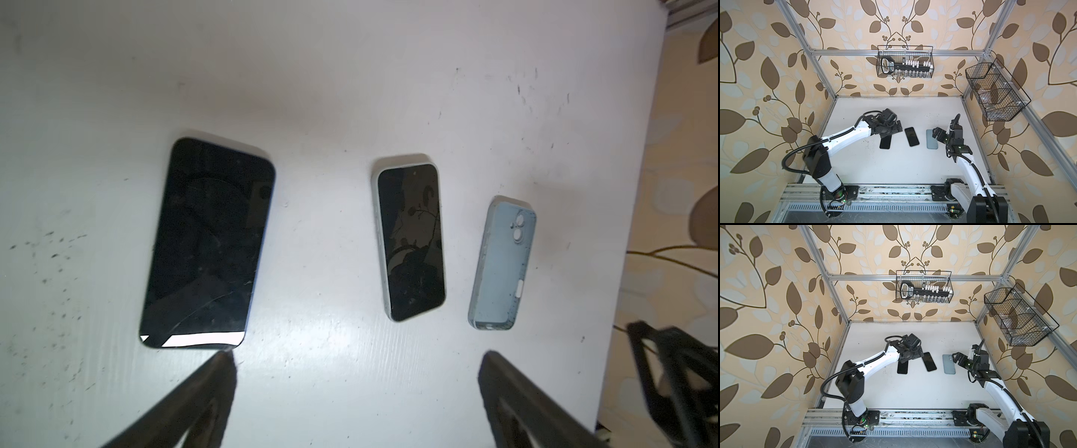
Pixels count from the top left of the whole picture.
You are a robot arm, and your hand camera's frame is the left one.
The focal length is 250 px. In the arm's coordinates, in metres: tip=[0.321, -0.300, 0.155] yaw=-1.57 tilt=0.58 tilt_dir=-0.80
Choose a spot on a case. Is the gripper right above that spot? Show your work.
Case: at (501, 266)
Going straight down, the gripper lands at: (290, 274)
Error right in the image ≈ 0.259 m
Error up in the image ≈ -0.017 m, ignoring height (the point only appears above the landing spot because of the viewpoint)
Image right, in the arm's axes = (cos(yaw), sin(yaw)) = (cos(-1.57), sin(-1.57)) = (0.001, -1.000)
Image up, in the arm's axes = (-sin(yaw), cos(yaw)) = (1.000, 0.001)
Move = error right × image right + error up × image up = 0.259 × (0.001, -1.000) + (-0.017) × (1.000, 0.001) = (-0.017, -0.259) m
Goal = tip + move = (0.321, -0.300) + (-0.017, -0.259) = (0.304, -0.559) m
Length of the move = √((-0.017)² + (-0.259)²) = 0.260 m
Lined up (within 0.02 m)? 0.260 ≥ 0.02, so no
